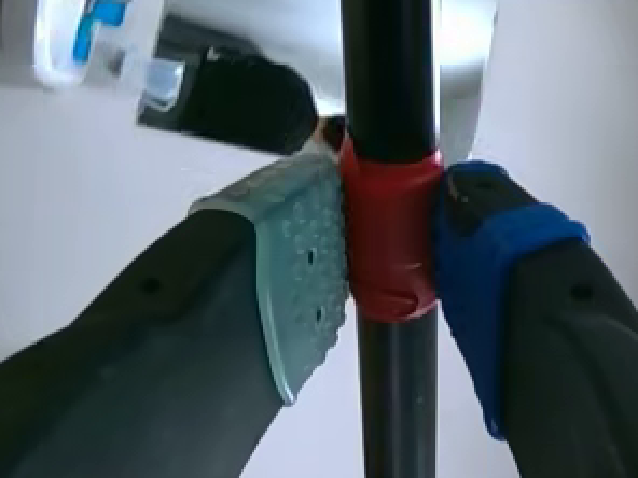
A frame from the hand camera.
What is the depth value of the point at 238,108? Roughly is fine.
About 233 centimeters.

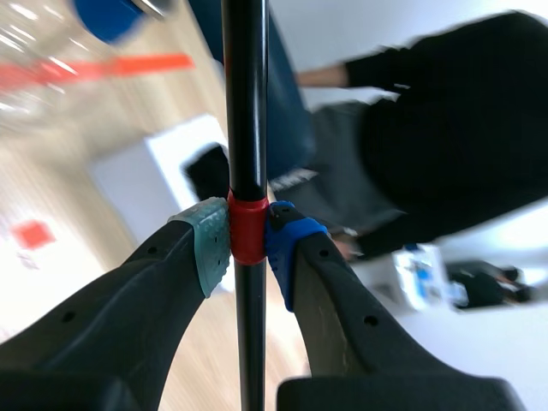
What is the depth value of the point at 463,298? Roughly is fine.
About 216 centimeters.

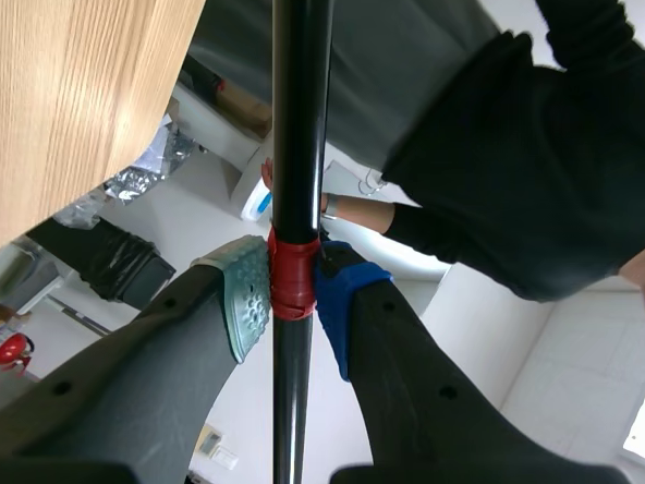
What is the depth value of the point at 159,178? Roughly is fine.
About 190 centimeters.

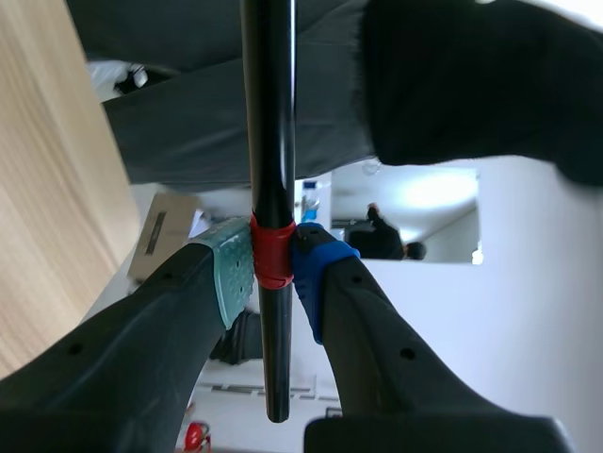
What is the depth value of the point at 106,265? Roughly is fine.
About 42 centimeters.

